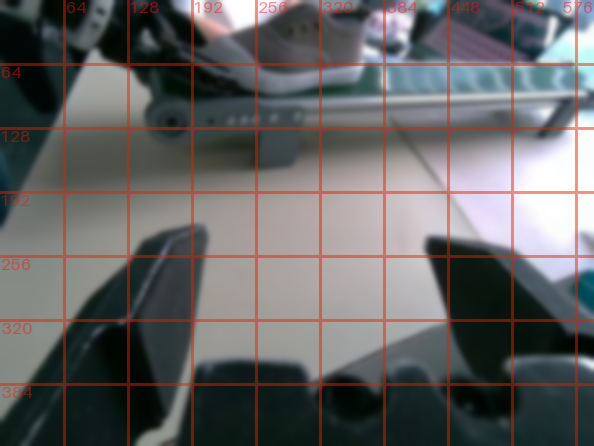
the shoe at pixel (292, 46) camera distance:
298 mm.
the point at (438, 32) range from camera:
855 mm.
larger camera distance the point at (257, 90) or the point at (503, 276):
The point at (257, 90).
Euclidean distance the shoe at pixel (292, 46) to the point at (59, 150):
213 mm.
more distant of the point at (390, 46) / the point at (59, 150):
The point at (390, 46).
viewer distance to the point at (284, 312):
240 mm.
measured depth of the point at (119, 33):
256 mm.
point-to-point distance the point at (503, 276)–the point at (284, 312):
182 mm.
